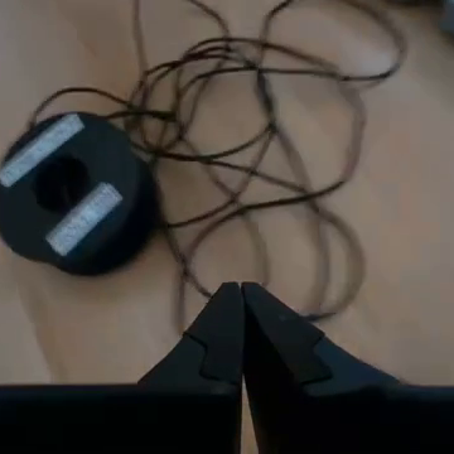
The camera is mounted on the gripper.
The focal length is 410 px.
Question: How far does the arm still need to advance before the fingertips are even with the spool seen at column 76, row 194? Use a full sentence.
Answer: Along the gripper's pointing direction, the spool seen at column 76, row 194 lies ahead of the fingertips by 6.9 centimetres.

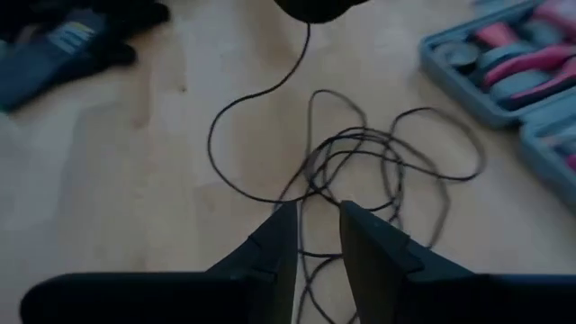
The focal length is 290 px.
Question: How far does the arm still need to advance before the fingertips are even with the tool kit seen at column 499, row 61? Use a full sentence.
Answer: Along the gripper's pointing direction, the tool kit seen at column 499, row 61 lies ahead of the fingertips by 19.3 centimetres.

